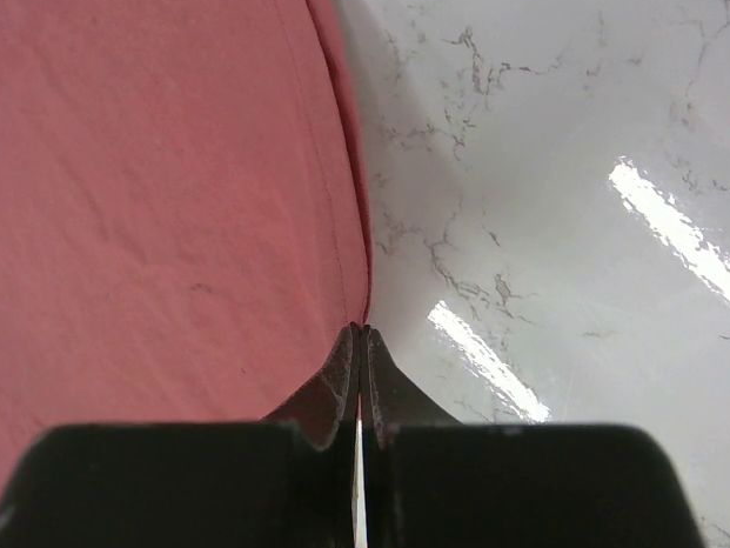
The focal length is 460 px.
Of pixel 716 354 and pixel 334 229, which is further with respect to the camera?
pixel 334 229

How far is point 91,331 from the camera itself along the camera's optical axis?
30.7 centimetres

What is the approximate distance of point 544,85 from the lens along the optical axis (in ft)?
0.54

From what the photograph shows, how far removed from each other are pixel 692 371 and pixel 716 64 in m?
0.11

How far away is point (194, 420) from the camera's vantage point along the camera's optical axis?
0.29 metres

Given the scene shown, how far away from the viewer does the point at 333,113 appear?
19.6 centimetres

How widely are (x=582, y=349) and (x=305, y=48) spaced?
170mm

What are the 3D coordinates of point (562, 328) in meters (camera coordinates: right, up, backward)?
(0.081, -0.022, -0.187)

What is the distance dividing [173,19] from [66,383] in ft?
0.88

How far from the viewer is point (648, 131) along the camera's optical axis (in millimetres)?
156

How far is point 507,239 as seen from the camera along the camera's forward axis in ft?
0.61

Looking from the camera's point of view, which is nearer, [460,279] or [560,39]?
[560,39]

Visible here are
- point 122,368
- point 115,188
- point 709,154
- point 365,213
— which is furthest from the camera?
point 122,368

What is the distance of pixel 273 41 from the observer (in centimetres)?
19.9

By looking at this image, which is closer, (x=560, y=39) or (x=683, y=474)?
(x=560, y=39)

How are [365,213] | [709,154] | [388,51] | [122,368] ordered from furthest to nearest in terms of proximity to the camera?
[122,368]
[365,213]
[388,51]
[709,154]

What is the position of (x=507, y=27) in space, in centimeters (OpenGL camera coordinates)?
(5.1, 8.8, -16.3)

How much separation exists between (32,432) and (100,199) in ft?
0.77

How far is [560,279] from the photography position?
18.1cm

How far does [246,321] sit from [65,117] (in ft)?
0.52

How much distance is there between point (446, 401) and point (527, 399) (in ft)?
0.12

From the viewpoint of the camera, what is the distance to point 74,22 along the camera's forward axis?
23.8 cm

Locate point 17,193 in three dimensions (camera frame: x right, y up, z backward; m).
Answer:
(-0.226, 0.052, -0.297)
